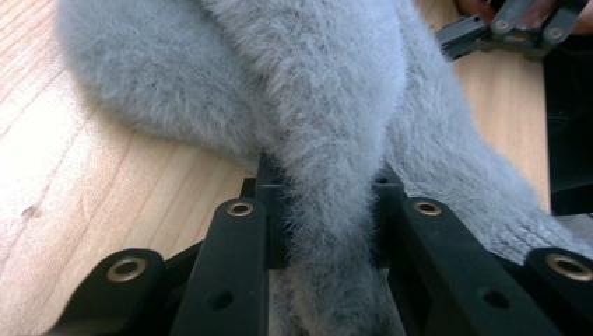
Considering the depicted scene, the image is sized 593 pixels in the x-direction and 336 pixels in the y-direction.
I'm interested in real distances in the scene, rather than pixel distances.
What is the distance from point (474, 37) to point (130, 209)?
0.575 feet

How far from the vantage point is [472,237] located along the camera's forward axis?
2.55 inches

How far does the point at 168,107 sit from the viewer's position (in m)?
0.092

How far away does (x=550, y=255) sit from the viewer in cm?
6.1

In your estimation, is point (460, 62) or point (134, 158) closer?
point (134, 158)

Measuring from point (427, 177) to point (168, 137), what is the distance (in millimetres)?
92

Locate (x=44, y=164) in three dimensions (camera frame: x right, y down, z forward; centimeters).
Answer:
(-7.6, -0.1, 9.1)

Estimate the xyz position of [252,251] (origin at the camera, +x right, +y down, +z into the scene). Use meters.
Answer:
(-0.009, 0.017, 0.062)

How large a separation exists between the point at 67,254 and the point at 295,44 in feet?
0.291

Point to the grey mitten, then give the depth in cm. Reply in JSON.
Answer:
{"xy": [280, 84], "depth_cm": 8.7}

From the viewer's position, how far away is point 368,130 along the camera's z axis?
8.8 centimetres

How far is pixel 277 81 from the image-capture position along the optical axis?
0.287ft

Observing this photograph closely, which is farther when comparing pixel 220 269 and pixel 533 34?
pixel 533 34

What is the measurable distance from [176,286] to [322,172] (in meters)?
0.044

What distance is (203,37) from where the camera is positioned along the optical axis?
9.8 cm

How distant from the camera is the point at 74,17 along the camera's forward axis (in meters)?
0.090

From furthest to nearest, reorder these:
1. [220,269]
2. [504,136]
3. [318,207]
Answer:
[504,136] > [318,207] > [220,269]

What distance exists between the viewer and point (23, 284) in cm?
8.0
